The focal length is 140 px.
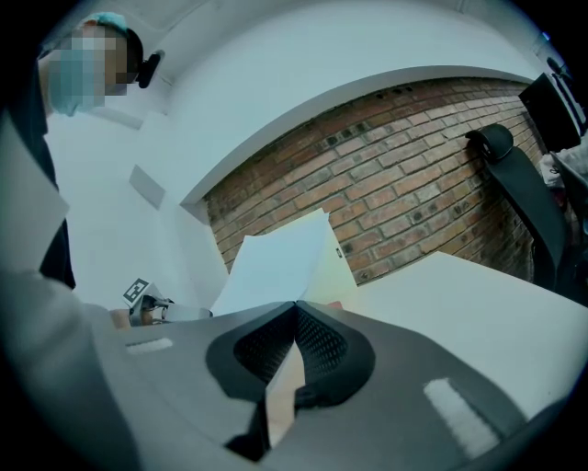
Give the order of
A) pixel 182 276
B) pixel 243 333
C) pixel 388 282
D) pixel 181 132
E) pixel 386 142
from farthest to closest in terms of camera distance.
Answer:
1. pixel 181 132
2. pixel 182 276
3. pixel 386 142
4. pixel 388 282
5. pixel 243 333

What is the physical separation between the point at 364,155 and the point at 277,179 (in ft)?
1.201

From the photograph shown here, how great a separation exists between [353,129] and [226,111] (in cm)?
54.8

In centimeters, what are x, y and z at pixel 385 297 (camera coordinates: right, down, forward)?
(25.6, 18.5, 33.4)

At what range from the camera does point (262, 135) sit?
45.8 cm

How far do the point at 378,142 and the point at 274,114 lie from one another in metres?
0.403

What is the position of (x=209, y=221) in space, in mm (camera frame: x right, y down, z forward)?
(-480, -64, 704)

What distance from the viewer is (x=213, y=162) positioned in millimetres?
486

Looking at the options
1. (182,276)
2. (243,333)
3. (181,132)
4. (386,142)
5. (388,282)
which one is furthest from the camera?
(181,132)

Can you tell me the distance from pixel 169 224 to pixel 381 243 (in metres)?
0.896

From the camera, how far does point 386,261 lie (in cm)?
44.8

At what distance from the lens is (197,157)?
50.8 centimetres

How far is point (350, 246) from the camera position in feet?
1.603

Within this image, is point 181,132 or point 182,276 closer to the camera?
point 182,276

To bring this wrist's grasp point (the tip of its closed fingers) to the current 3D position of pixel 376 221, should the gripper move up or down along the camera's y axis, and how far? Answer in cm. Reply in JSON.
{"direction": "up", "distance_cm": 9.4}

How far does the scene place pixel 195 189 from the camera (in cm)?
54.5

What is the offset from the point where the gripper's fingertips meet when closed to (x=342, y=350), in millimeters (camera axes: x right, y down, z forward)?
(28, 0, -56)

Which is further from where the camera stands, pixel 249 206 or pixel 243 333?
pixel 249 206

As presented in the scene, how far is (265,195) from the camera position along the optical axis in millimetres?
590

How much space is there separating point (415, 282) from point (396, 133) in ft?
1.796

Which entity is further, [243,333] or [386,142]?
[386,142]

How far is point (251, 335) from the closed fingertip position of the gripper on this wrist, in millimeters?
54

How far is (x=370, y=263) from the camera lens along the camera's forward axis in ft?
1.530

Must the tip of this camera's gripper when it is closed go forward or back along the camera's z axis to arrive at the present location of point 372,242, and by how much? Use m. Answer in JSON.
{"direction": "forward", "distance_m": 0.357}

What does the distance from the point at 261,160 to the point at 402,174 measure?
0.592 m

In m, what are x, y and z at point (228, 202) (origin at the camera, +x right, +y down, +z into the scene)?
(-0.342, -0.152, 0.656)

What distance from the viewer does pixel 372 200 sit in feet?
1.504
